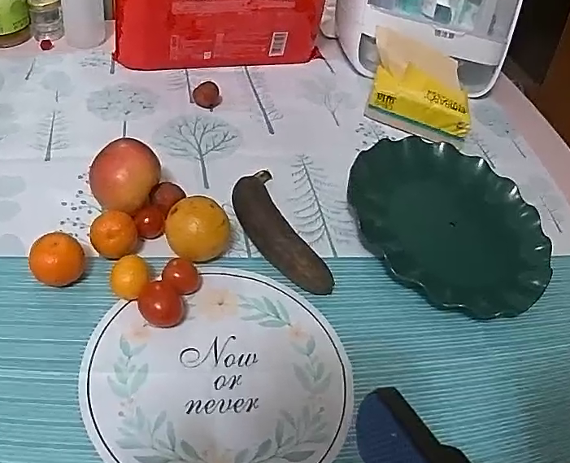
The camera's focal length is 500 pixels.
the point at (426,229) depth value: 50.2 cm
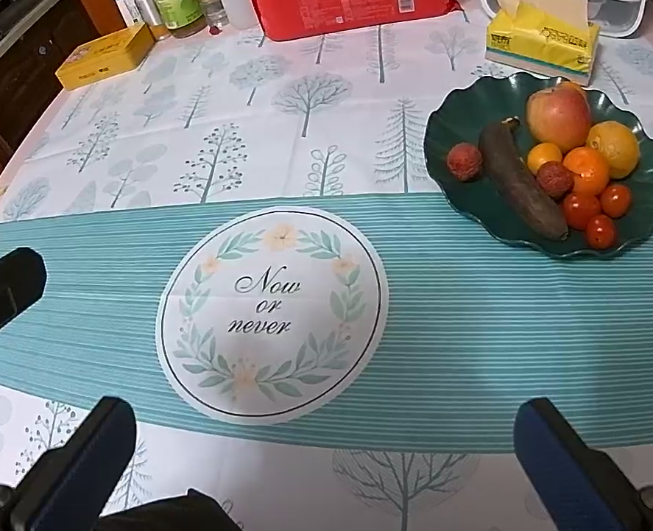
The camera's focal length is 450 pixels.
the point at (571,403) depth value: 27.5 cm
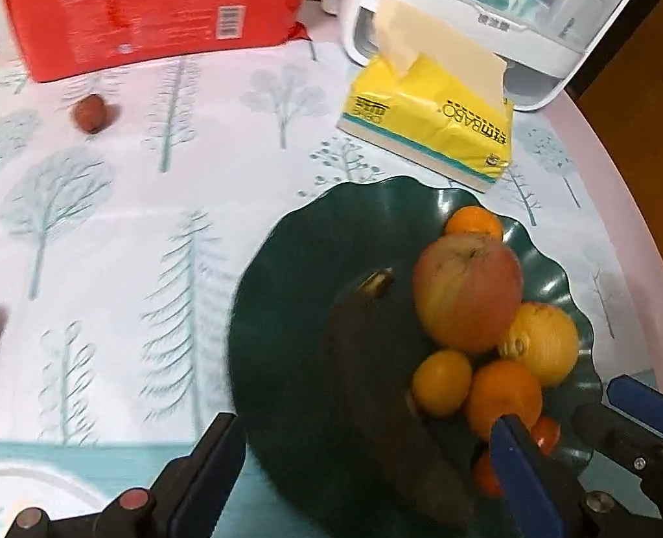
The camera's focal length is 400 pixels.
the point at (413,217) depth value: 26.6 cm
